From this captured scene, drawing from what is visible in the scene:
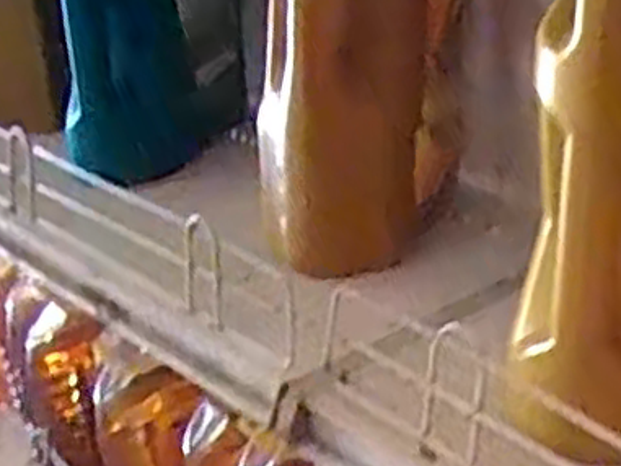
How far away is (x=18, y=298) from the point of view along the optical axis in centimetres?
116.5

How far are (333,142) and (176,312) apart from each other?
18.1cm

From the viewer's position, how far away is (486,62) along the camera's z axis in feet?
2.892

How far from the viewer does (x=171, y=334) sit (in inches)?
28.03

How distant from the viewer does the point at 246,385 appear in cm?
64.2

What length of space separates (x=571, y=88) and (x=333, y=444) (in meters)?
0.244

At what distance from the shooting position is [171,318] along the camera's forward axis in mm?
702

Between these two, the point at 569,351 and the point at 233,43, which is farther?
the point at 233,43

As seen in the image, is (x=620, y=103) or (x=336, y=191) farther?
(x=336, y=191)

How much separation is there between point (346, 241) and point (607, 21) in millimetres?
399

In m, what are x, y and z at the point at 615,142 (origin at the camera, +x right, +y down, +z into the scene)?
(0.135, -0.040, 0.483)

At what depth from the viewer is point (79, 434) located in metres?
1.104

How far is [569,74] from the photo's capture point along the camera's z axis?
1.537ft

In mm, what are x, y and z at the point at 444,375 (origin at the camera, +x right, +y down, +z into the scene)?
(67, 71, 551)

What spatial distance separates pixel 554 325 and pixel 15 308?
0.777 m

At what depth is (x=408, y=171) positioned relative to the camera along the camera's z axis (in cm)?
80.0

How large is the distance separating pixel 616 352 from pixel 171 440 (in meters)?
0.519

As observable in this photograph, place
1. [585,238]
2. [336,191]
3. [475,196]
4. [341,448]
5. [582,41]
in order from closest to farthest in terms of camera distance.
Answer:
[582,41] → [585,238] → [341,448] → [336,191] → [475,196]

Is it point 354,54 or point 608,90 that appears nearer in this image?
point 608,90

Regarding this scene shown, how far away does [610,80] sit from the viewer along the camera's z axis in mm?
468

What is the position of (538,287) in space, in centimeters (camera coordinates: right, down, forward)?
(11.0, 2.7, 53.0)

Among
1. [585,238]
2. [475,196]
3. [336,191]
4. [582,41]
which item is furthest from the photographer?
[475,196]

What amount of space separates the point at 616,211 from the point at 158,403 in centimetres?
58.7
